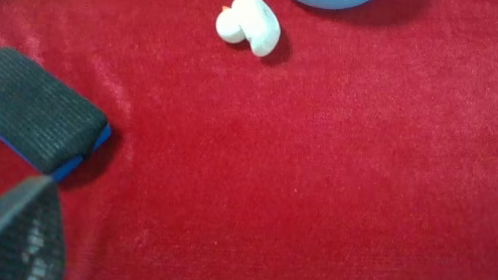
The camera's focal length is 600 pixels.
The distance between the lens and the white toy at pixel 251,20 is 0.476 m.
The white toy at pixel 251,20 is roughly 0.035 m across.
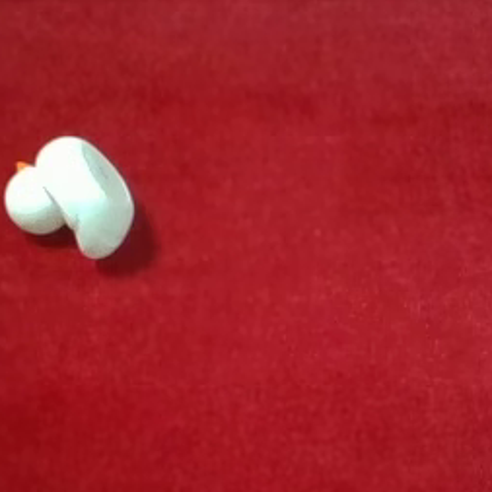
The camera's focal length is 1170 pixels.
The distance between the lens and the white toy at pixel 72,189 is 0.469 m.
